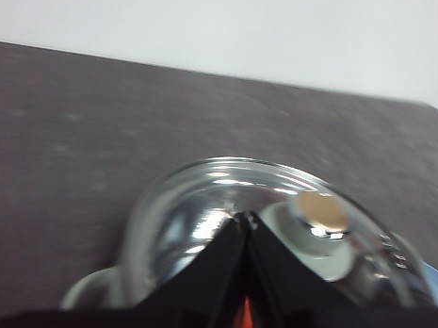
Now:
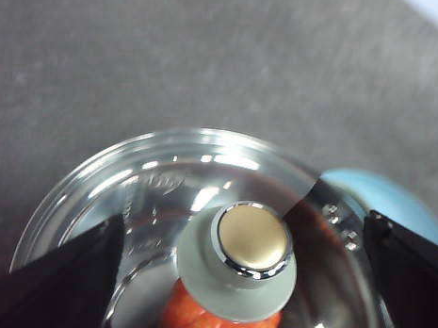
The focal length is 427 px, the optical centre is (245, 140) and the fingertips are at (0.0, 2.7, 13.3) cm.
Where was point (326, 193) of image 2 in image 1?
[379, 226]
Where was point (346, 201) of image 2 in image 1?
[397, 233]
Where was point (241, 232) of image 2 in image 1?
[312, 206]
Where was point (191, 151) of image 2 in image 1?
[267, 180]
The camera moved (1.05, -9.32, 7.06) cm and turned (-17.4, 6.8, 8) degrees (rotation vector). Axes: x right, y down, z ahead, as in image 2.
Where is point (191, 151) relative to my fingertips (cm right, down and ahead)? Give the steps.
Match in image 1: (267, 180)
Lens distortion: small
Without the rotation = (267, 180) rotated by (17.4, -6.8, -8) degrees = (212, 49)
Disparity in y = 49 - 151 = -102 px
Pixels from centre = 49 - 140 = -91 px
Depth = (focal length * move down - pixels from centre * move ahead) / disparity = (427 * (-9.32) - (-91) * 7.06) / (-102) = (-3979.64 - (-642.46)) / (-102) = -3337.18 / (-102) = 32.7 cm
Right of the camera = (x - centre x) * depth / focal length = (191 - 245) * 32.7 / 427 = -4.1 cm
Down from the camera = (y - centre y) * depth / focal length = (151 - 140) * 32.7 / 427 = 0.8 cm
From the fingertips = (right, down, depth) - fingertips = (-4.1, 0.8, 32.7) - (0.0, 2.7, 13.3) = (-4.1, -1.9, 19.4) cm
Between the fingers? no
